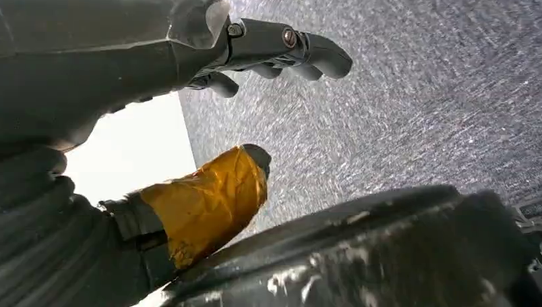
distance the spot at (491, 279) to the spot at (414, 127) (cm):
56
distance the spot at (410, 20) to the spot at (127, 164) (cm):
108
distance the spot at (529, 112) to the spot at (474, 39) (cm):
14
